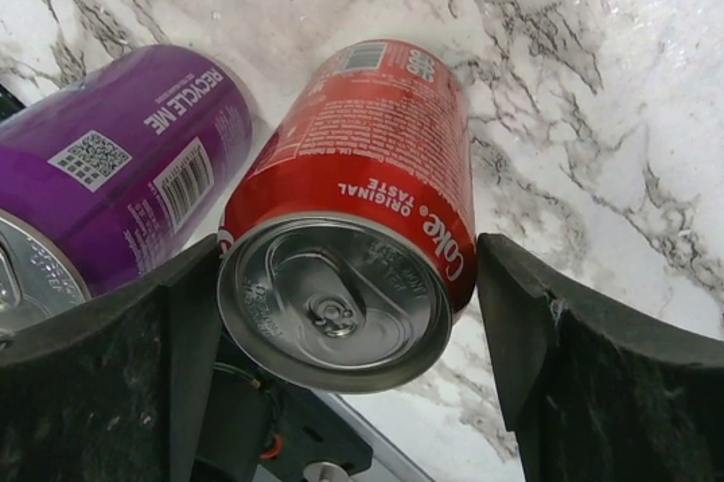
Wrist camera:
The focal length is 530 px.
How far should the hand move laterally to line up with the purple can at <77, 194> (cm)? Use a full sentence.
The lateral offset of the purple can at <77, 194> from the gripper fingertips is 6.8 centimeters to the left.
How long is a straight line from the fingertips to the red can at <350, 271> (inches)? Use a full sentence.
Distance from the claw tips to the red can at <350, 271> is estimated at 1.2 inches.
